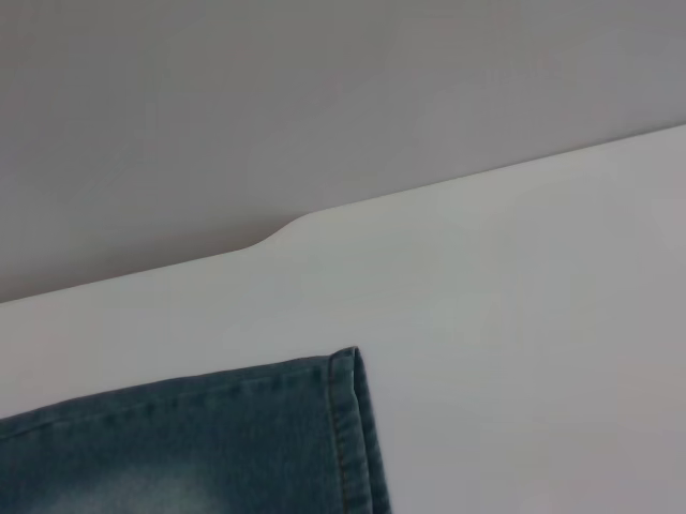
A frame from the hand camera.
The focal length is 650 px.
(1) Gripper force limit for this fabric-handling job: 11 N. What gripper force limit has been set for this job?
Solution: 11 N
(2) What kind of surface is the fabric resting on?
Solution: It is resting on a smooth, plain white surface.
(3) I'd like to know the distance between the point located at [347, 427] and point [369, 54]. (in cm)
Solution: About 22.3 cm
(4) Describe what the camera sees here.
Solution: A piece of dark blue denim with stitched edges lies on a plain white surface, coming into view at the lower left. Beyond the edge of the white surface is a plain grey area. The rest of the white surface in view is empty.
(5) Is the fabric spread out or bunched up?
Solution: The part in view is spread out fairly flat.
